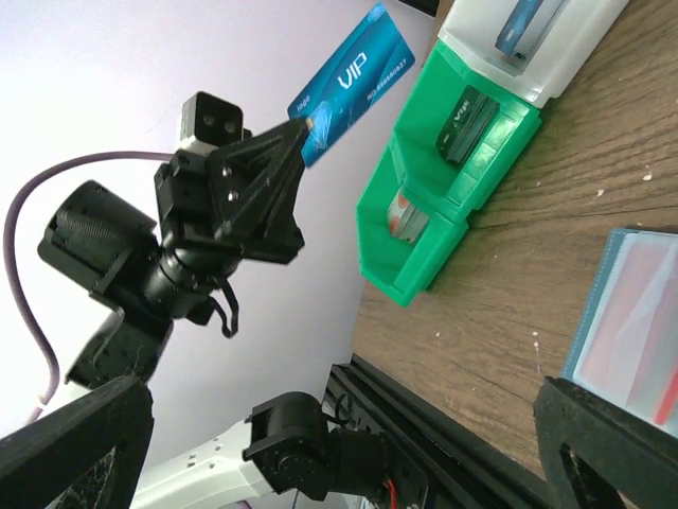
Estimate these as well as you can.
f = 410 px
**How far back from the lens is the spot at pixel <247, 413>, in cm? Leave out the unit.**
72.0

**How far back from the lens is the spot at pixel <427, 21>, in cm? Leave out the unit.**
83.0

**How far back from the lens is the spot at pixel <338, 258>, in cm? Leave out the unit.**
76.8

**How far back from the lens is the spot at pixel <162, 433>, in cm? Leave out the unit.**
68.9

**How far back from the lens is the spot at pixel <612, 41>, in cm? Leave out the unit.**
31.5

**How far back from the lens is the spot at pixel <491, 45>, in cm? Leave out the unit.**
45.2

